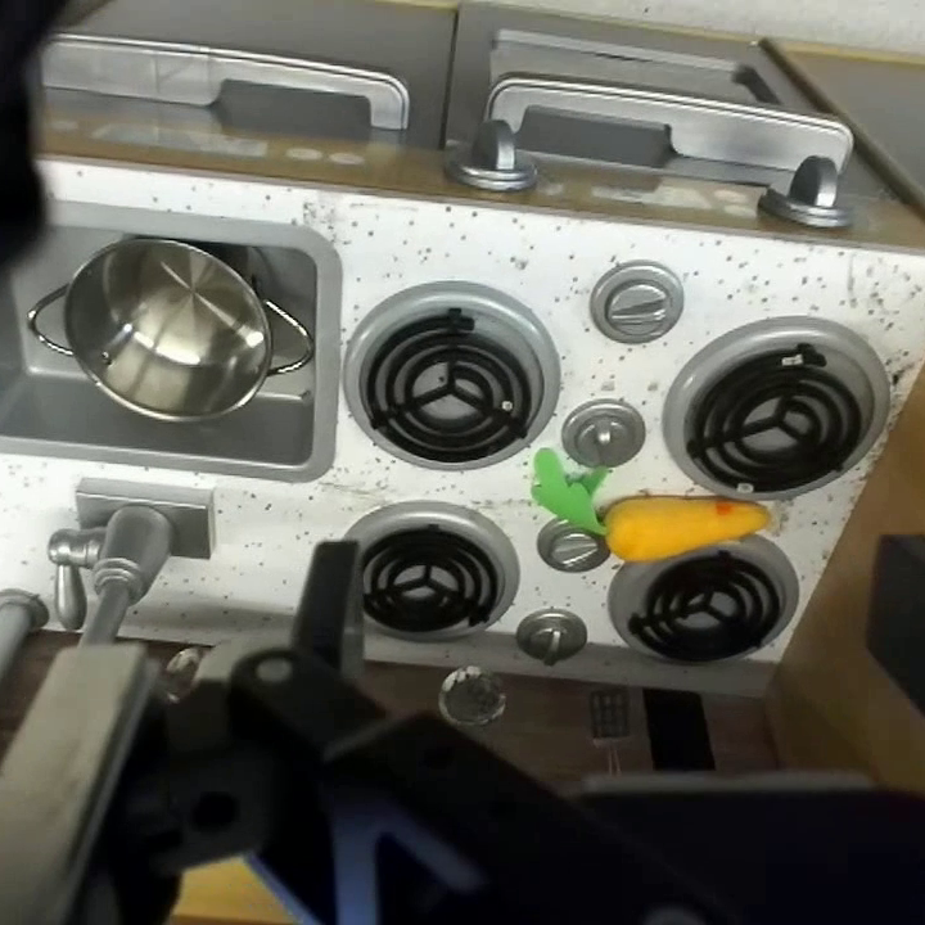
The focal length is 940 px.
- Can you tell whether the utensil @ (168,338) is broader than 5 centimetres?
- Yep
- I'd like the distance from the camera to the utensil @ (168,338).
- 58.3 centimetres
